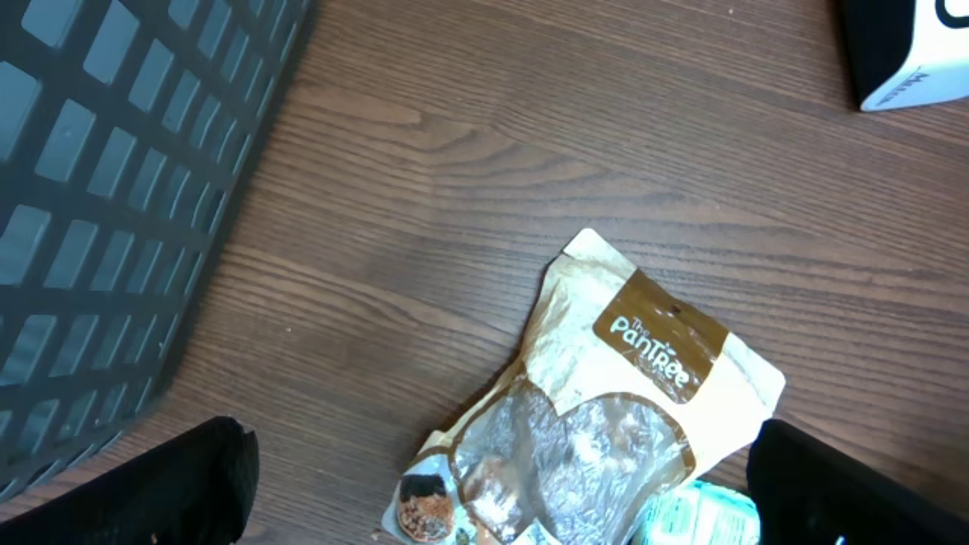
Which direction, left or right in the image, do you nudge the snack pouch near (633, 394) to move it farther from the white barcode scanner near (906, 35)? left
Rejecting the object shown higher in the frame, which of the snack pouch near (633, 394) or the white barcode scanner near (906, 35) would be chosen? the snack pouch
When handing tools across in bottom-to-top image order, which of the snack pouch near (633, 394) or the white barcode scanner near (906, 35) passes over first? the snack pouch
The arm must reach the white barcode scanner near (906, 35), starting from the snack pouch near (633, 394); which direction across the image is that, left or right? right
